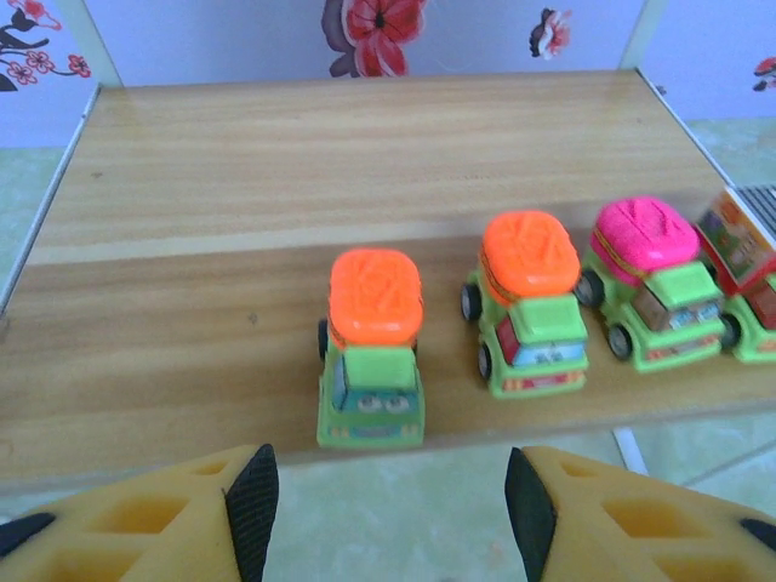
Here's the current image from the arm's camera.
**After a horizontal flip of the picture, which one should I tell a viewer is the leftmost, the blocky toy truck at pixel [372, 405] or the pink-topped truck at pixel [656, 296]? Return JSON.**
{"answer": "the pink-topped truck"}

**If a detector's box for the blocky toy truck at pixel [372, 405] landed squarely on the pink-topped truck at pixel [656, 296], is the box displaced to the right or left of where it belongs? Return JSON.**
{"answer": "right"}

